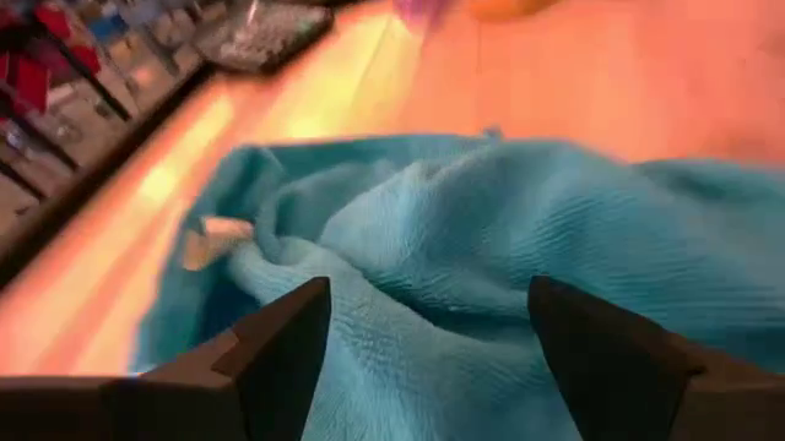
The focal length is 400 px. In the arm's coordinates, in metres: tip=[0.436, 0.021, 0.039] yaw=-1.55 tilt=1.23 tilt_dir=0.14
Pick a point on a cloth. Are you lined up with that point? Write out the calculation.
Cloth: at (429, 218)
Going straight down, the gripper lands at: (445, 324)
Gap right in the image ≈ 0.001 m
Gap up in the image ≈ 0.032 m
Image right, in the arm's axes = (cos(yaw), sin(yaw)) = (cos(-1.55), sin(-1.55)) = (0.021, -1.000)
Image up, in the arm's axes = (-sin(yaw), cos(yaw)) = (1.000, 0.021)
Move = gap right × image right + gap up × image up = 0.001 × (0.021, -1.000) + 0.032 × (1.000, 0.021) = (0.032, 0.000) m
Goal = tip + move = (0.436, 0.021) + (0.032, 0.000) = (0.468, 0.021) m
Length of the move = √(0.032² + 0.000²) = 0.032 m
Lined up (within 0.02 m)? 0.032 ≥ 0.02, so no
